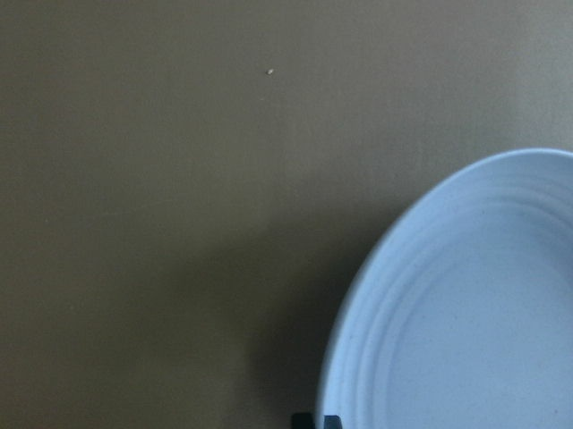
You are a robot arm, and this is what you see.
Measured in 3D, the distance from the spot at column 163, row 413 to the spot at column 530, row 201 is nineteen centimetres.
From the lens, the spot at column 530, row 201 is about twenty centimetres away.
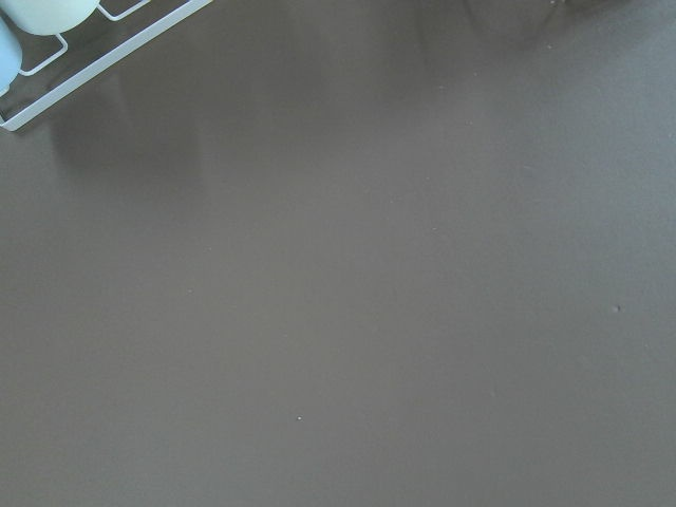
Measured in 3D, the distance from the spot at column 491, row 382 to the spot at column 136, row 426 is twenty-nine centimetres.
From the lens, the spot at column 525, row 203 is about forty-one centimetres away.
